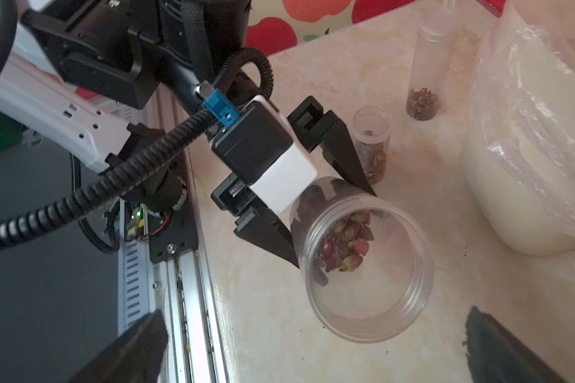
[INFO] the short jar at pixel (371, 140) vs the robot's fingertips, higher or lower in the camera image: Higher.
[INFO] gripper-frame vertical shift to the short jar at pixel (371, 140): 9 cm down.
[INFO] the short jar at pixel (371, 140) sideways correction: 7 cm right.
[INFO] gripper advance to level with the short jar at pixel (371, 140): 32 cm.
